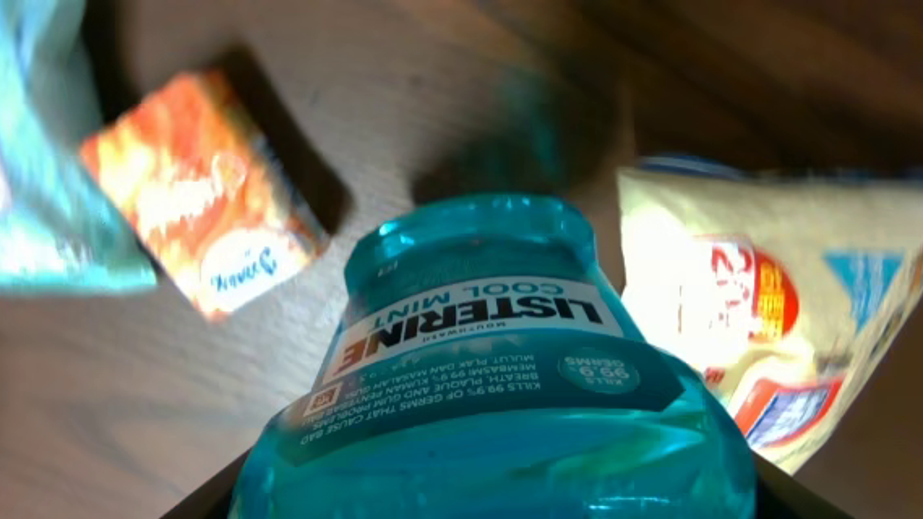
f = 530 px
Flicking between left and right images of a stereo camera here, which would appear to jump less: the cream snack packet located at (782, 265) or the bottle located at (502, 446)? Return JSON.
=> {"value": "the cream snack packet"}
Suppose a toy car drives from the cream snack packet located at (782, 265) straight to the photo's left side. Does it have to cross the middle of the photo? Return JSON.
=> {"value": "yes"}
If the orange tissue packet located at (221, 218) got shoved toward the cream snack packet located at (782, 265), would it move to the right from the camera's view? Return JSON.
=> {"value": "yes"}
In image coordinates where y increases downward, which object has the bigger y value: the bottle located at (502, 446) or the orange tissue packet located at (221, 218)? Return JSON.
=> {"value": "the bottle"}
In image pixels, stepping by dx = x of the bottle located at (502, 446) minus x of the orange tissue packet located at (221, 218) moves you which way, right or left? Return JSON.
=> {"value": "right"}
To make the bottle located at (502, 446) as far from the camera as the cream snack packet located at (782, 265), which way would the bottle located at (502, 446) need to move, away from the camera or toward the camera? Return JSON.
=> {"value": "away from the camera"}
